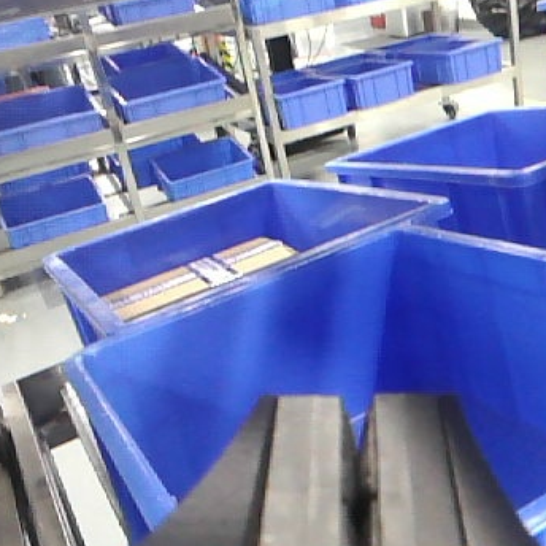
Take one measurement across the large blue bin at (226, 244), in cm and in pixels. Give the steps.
Physical span: about 34.2 cm
Endpoints: (69, 298), (380, 192)
Apparent span = sqrt((380 - 69)^2 + (298 - 192)^2) = 329 px
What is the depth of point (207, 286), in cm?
95.8
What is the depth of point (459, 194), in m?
0.887
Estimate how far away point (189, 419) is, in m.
0.631
